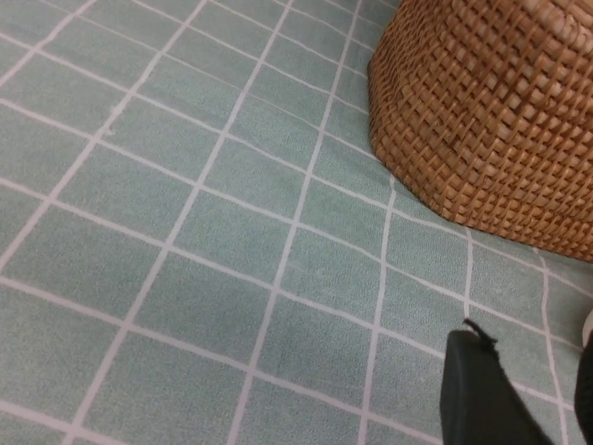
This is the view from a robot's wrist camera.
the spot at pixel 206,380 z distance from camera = 201 mm
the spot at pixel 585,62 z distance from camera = 240 mm
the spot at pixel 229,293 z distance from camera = 229 mm
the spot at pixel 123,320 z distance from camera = 205 mm
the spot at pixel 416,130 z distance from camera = 304 mm
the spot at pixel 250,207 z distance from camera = 264 mm
